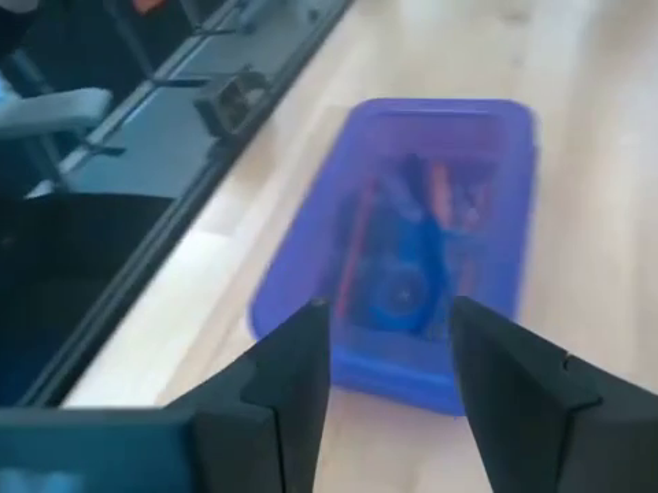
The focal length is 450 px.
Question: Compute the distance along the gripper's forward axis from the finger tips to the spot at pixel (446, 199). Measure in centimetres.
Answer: approx. 21.7cm

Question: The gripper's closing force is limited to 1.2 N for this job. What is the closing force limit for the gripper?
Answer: The closing force limit is 1.2 N.

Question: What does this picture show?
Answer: A gripper's dark fingers reach toward a blue-purple plastic container holding blurry blue and reddish items on a light wooden surface.

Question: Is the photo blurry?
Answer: Yes, the photo is blurry.

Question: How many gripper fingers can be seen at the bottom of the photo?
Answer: Two fingers

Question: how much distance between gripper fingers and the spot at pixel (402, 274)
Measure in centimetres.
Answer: approx. 18.2cm

